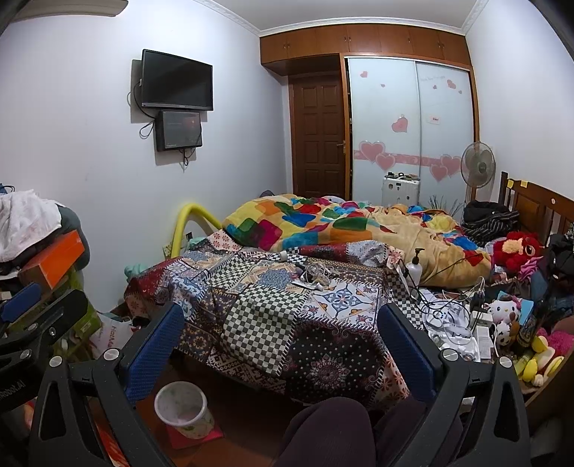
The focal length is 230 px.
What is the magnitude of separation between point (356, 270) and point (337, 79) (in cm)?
294.1

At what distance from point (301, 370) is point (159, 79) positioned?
5.662ft

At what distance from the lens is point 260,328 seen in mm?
600

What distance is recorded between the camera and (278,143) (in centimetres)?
305.9

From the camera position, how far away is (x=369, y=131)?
2216 millimetres

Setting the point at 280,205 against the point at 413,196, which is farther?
the point at 413,196

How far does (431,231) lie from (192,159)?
175.2 centimetres

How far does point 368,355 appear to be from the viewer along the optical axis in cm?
48.2

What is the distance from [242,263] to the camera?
2.896ft

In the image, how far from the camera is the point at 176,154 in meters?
1.501

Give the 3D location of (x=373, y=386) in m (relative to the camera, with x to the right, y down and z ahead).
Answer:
(0.215, 0.366, 0.441)

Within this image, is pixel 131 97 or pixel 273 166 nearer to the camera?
pixel 131 97

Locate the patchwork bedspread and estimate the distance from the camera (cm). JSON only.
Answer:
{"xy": [263, 323], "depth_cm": 60.8}

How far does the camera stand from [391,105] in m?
2.017

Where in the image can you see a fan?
(478, 167)

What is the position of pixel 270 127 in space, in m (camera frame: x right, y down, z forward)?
(-0.199, -1.386, 2.782)

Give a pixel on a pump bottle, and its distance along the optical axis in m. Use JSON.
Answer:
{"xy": [414, 269], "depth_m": 0.733}

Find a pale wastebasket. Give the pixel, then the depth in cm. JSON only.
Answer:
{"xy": [183, 409], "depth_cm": 61.6}

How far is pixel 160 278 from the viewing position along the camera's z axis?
28.14 inches

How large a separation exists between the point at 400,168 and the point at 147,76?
2439 millimetres

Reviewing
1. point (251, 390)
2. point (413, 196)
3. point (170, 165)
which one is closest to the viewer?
point (251, 390)
